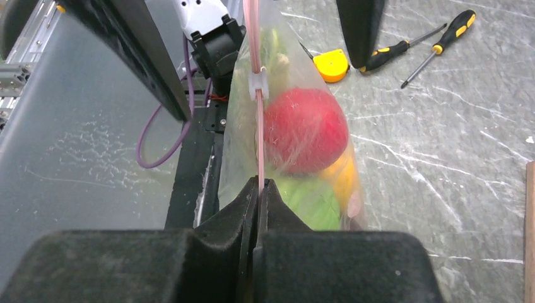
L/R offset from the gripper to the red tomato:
right by 31 millimetres
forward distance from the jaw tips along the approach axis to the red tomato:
69 millimetres
